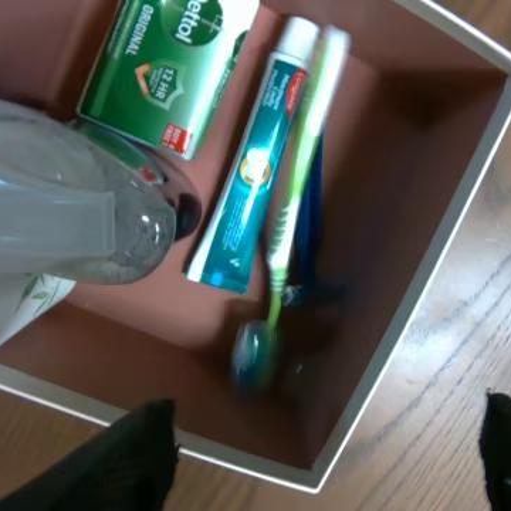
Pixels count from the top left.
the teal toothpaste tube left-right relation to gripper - Left
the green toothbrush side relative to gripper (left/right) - Left
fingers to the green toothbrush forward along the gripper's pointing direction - 6 inches
